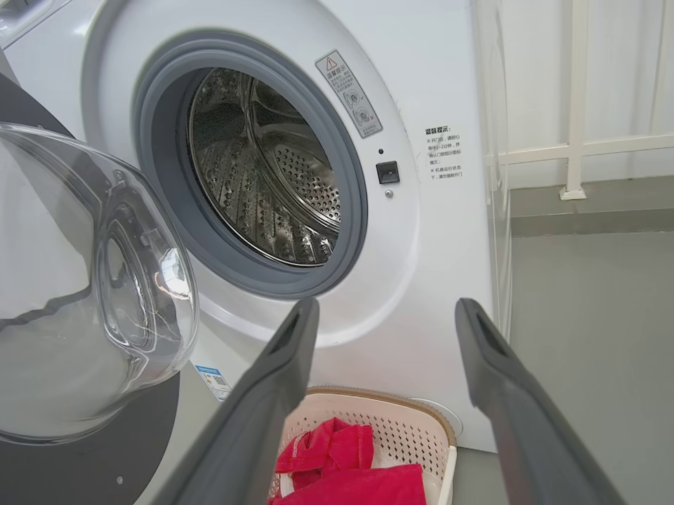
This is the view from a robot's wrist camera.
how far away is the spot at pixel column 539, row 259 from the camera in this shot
98 cm
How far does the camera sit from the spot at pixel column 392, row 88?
31 cm
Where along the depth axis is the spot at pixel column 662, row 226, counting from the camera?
91 cm
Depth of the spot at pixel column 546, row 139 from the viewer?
114 cm
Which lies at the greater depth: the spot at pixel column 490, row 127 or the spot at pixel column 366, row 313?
the spot at pixel column 366, row 313
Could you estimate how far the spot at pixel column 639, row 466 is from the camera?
42 cm
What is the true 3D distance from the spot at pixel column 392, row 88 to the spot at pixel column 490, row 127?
10 cm
